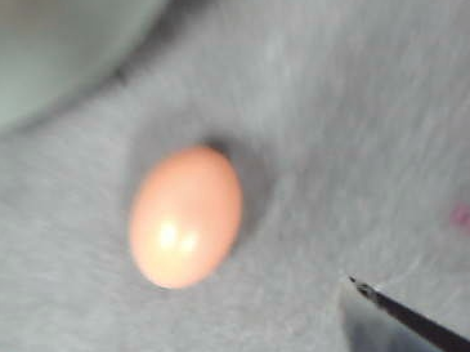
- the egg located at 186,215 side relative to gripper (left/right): Right
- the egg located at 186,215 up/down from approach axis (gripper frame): Down: 2.4 centimeters
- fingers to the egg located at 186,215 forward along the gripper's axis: 9.1 centimeters
